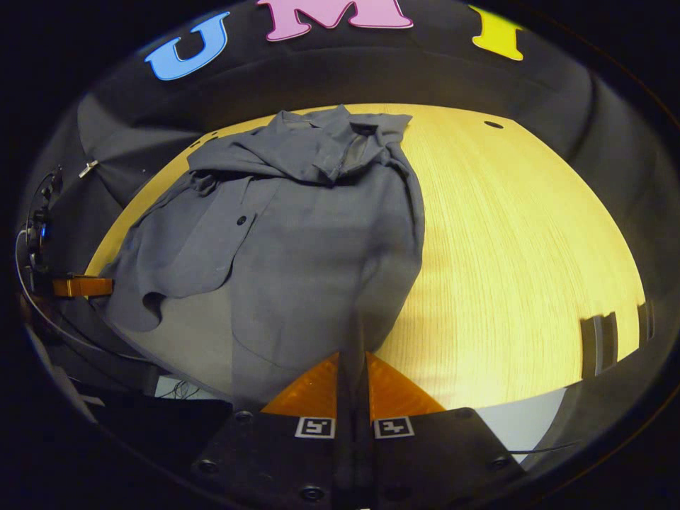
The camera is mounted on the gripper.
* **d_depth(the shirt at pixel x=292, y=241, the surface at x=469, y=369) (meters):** 0.091
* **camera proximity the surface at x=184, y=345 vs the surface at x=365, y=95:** surface at x=184, y=345
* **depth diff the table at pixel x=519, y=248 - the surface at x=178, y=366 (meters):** 0.029
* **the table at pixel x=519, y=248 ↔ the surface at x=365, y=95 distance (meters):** 0.618
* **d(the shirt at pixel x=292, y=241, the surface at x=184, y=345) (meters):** 0.173
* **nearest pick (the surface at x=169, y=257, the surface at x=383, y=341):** surface at x=383, y=341
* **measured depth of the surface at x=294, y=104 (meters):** 0.551
